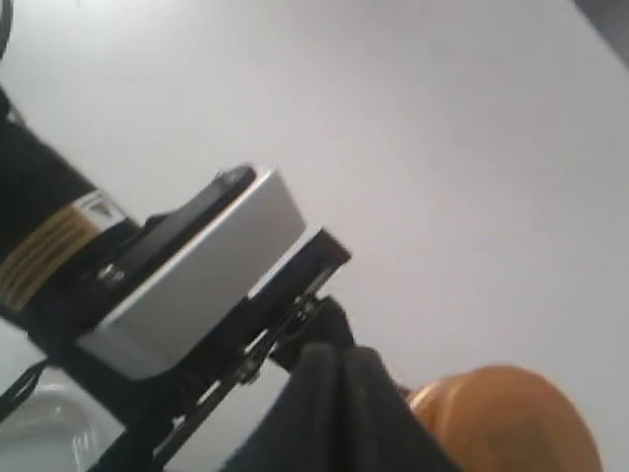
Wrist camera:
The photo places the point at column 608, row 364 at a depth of 38.9 centimeters.
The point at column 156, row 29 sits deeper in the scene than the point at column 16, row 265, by 29.8 centimeters.
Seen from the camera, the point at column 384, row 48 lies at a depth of 52.3 centimeters.
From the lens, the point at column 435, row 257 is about 42.0 centimeters away.
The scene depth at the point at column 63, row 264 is 21.5 centimeters.
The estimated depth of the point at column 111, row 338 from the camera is 19.3 centimeters.
